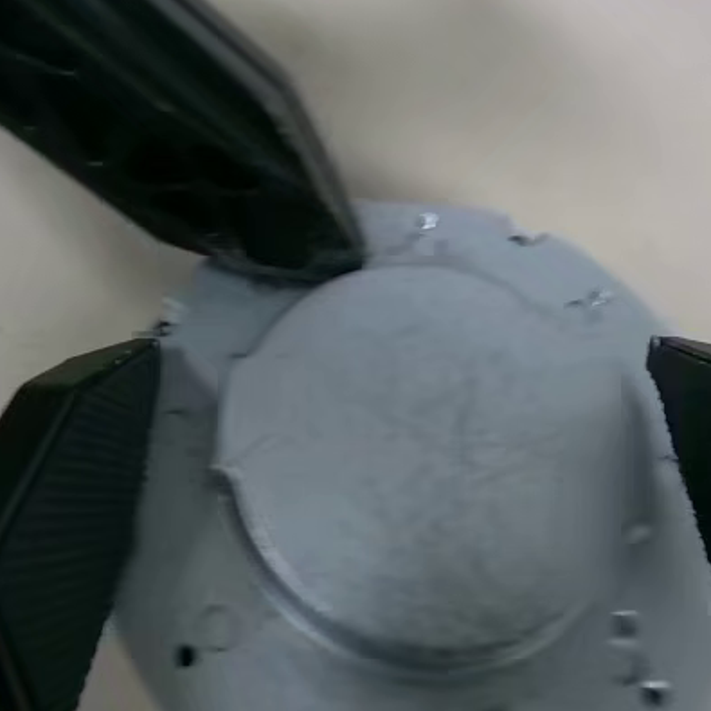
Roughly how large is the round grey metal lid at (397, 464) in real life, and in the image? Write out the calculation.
True size ~ 5.3 cm
Endpoints: (218, 458), (632, 474)
Size in the image = sqrt((632 - 218)**2 + (474 - 458)**2) = 414 px
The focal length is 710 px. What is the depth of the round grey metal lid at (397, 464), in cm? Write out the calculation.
Depth = focal length * true size / size in the image = 710 * 5.3 / 414 = 9.1 cm
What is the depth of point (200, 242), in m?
0.103
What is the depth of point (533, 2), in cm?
17.9
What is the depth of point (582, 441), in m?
0.091
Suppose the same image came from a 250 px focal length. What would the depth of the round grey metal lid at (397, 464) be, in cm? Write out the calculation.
Depth = focal length * true size / size in the image = 250 * 5.3 / 414 = 3.2 cm
